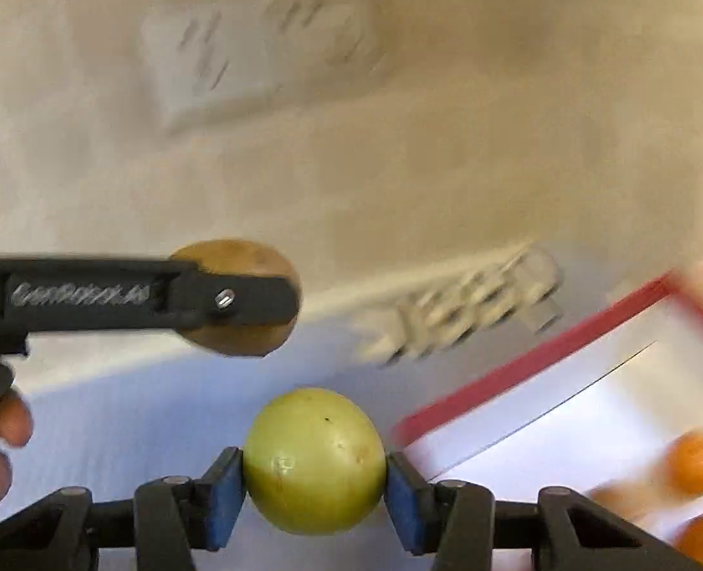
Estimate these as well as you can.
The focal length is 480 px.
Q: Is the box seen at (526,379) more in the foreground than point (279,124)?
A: Yes.
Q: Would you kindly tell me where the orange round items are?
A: They are in the white container with the red rim.
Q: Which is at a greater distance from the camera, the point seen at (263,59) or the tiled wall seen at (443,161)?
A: The tiled wall.
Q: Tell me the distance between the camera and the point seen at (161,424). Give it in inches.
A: 13.8 inches.
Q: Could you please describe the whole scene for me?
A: Two black grippers are holding round items above a pale bluish surface, with a beige tiled wall behind. The nearer gripper holds a yellowish-green item and the other holds a brownish one. A white container with a red rim sits at the right with some orange items in it, and parts of the view are blurred.
